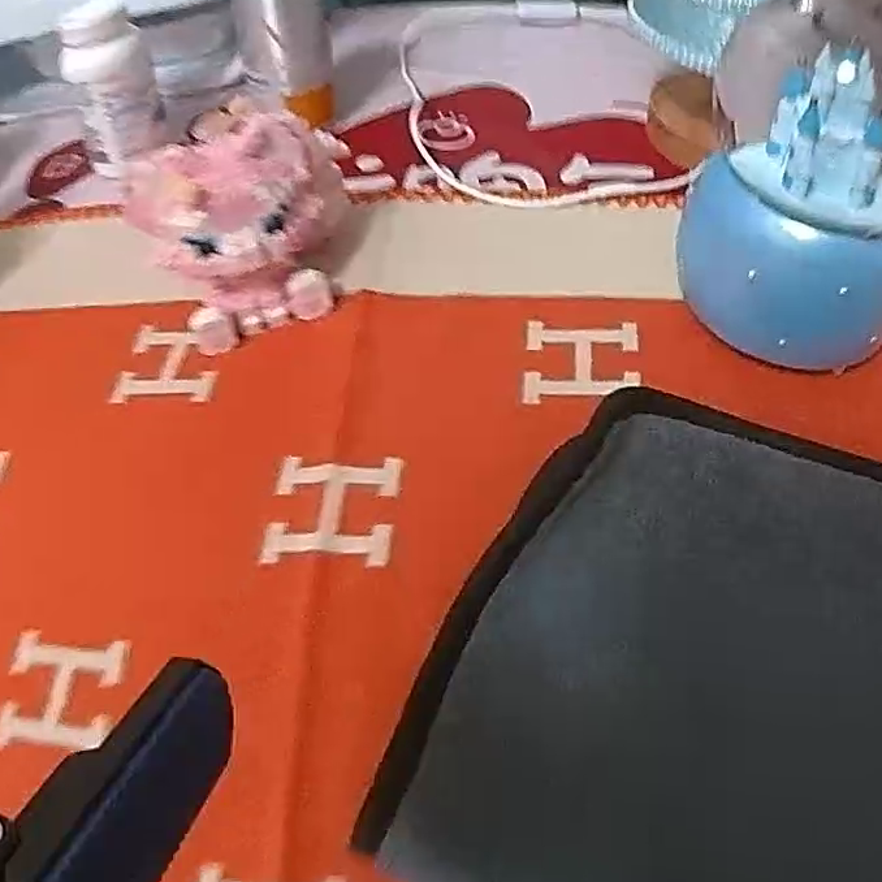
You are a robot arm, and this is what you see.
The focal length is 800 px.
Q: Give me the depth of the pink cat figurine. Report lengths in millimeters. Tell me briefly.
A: Close to 279 mm.
